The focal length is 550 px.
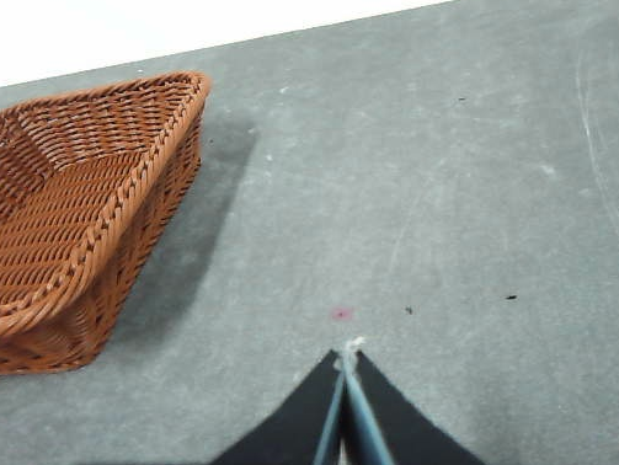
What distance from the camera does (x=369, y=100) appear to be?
504 mm

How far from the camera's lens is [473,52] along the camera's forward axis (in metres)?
0.535

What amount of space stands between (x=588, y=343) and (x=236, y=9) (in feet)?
1.991

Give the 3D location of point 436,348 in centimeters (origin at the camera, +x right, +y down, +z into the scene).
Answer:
(6.1, 5.7, 26.3)

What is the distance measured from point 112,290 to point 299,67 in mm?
373

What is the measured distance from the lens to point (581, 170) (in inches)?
13.68

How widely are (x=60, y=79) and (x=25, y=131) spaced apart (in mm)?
314

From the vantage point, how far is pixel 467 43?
1.823ft

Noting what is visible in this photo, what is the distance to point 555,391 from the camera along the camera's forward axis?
230 mm

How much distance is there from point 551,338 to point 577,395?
0.032 metres

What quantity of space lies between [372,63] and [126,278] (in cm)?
35.1

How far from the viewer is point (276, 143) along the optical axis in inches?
18.76

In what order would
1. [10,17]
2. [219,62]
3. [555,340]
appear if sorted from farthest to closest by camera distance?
[10,17], [219,62], [555,340]

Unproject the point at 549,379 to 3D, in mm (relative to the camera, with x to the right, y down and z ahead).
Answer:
(105, 65, 235)

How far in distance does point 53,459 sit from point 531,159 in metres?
0.329

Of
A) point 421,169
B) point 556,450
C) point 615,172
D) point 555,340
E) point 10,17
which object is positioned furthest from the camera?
point 10,17

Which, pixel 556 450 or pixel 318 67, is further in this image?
pixel 318 67

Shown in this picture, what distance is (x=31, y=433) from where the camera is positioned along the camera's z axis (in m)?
0.282

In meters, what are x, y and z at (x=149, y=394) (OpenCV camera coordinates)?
(-0.080, 0.081, 0.283)

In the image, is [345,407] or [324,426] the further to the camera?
[345,407]

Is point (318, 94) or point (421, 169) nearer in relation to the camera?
point (421, 169)

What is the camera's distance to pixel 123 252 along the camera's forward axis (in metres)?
0.329

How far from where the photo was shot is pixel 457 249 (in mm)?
317
